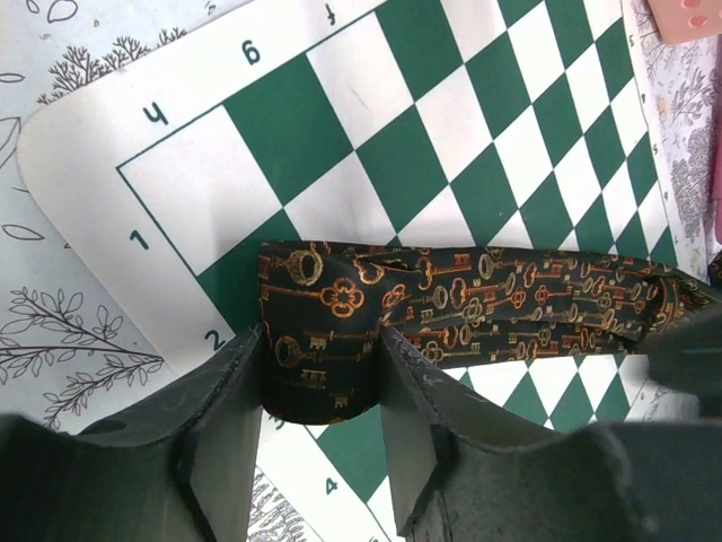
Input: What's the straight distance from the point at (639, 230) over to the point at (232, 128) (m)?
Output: Estimated: 0.289 m.
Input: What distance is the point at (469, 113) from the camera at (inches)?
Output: It's roughly 8.5 in from the lens.
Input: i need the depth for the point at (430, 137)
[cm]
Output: About 20.1 cm from the camera.
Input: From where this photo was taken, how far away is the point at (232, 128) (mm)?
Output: Close to 146 mm.
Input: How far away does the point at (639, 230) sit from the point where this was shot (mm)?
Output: Its depth is about 331 mm.
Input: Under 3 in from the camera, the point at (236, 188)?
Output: nope
